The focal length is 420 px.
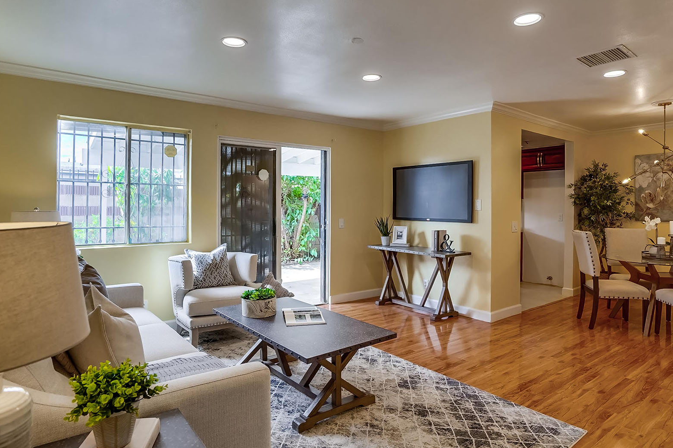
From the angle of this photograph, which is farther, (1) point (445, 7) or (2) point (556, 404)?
(2) point (556, 404)

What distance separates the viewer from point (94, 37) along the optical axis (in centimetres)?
289

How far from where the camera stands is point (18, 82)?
3593 millimetres

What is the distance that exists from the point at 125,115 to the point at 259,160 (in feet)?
5.00

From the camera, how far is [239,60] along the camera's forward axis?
333 cm

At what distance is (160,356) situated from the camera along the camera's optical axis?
2.51m

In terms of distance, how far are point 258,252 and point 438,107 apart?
2.76 meters

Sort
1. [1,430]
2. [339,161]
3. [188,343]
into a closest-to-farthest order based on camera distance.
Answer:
[1,430]
[188,343]
[339,161]

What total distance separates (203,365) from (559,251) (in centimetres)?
602

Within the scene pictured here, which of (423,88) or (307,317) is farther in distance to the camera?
(423,88)

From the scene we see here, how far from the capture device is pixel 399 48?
3.03 meters

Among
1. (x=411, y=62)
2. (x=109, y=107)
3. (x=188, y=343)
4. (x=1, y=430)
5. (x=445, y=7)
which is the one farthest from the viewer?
(x=109, y=107)

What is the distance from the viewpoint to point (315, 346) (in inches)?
97.8

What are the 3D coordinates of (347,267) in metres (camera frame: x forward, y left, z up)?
(5.85, -0.15, -0.58)

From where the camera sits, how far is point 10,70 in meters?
3.53

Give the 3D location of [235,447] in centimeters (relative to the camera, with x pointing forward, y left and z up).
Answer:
(168, 39, -86)

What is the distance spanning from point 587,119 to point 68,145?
600 cm

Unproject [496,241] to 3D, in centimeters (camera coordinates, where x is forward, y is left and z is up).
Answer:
(485, -184, -20)

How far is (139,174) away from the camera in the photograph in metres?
4.31

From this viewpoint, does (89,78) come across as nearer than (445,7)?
No

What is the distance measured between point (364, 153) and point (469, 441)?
4.22 m

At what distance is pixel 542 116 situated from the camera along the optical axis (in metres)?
5.23

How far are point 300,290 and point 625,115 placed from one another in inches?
194
